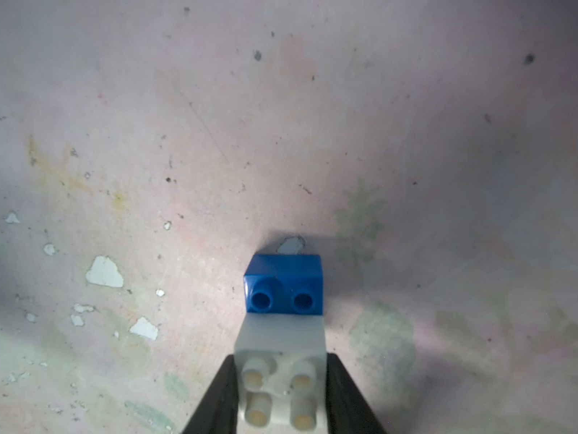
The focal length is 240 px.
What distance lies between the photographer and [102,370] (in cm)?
14.3

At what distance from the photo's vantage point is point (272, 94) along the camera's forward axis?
102 mm

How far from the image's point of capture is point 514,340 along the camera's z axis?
0.119 meters

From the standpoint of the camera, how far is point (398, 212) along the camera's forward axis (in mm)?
109

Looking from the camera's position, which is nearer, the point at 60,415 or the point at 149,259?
the point at 149,259

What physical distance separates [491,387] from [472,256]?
0.068 m

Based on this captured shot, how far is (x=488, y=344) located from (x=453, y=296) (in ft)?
0.098

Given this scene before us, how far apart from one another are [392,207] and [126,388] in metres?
0.183

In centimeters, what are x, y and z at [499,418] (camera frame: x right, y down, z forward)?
(10.8, 9.7, 13.0)

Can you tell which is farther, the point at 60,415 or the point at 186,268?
the point at 60,415

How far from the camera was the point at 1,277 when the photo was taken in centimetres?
13.3

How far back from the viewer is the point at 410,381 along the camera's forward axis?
12.9 cm

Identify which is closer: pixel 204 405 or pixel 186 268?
pixel 204 405

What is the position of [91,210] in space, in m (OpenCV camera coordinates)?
(-0.102, -0.003, 0.119)

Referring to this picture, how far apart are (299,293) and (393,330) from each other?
0.201 ft

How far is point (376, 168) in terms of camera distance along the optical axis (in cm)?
10.6

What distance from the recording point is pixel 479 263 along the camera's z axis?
0.368ft
